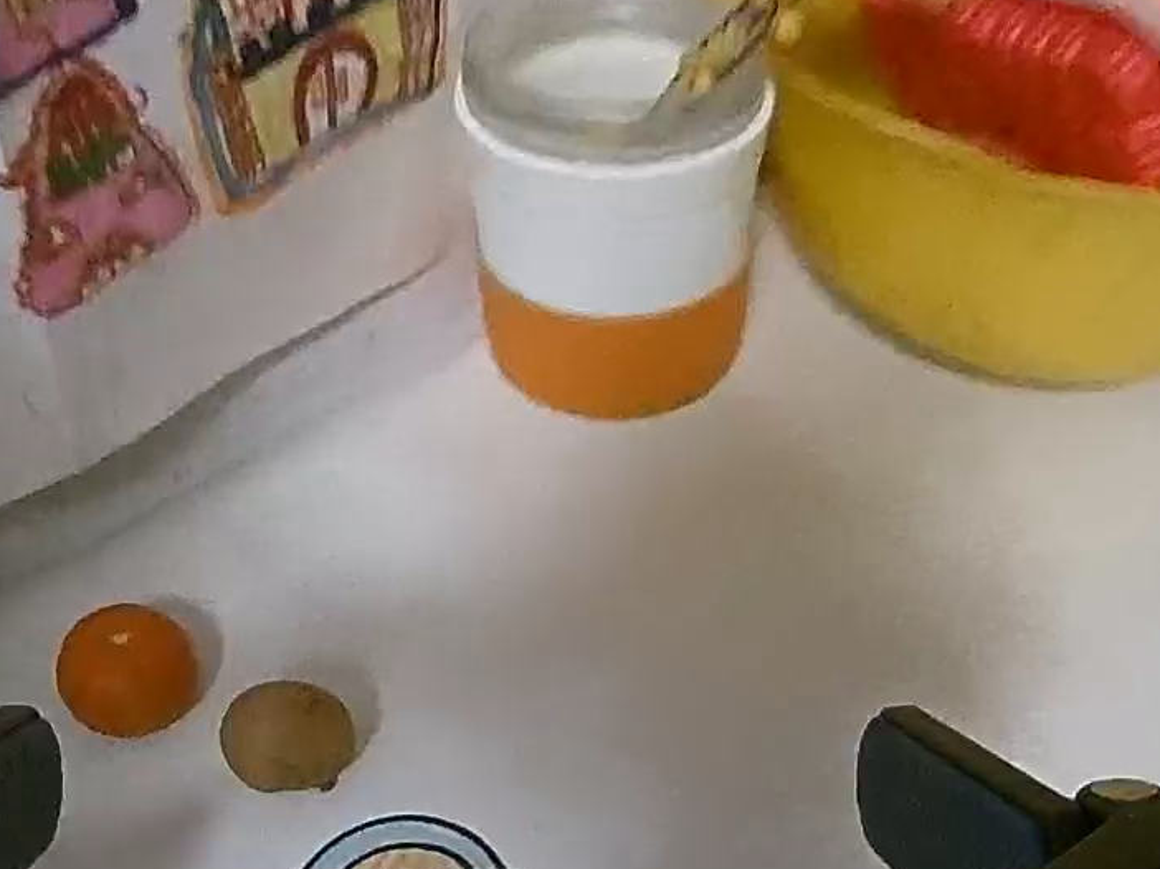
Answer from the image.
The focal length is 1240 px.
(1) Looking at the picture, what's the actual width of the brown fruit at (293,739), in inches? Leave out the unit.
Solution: 1.2
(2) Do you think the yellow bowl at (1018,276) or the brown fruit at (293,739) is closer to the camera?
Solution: brown fruit
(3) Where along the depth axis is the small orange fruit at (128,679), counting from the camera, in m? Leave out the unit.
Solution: 0.274
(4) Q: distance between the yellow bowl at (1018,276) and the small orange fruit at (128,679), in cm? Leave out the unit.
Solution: 24.6
